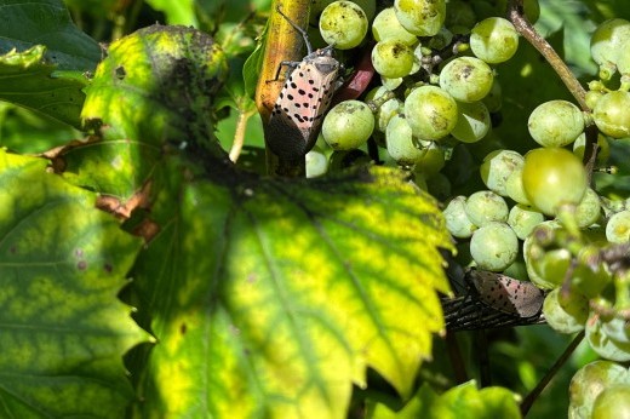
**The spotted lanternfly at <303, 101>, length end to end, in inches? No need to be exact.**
I'd say 1 inch.

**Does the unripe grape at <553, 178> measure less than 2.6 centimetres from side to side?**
yes

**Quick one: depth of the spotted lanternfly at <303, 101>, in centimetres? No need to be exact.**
Roughly 33 centimetres from the viewpoint.

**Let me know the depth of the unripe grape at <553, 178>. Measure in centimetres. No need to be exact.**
It's about 28 centimetres away.

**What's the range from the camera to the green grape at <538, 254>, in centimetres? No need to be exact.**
It's roughly 30 centimetres from the lens.

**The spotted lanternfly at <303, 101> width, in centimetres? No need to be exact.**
1 centimetre wide.

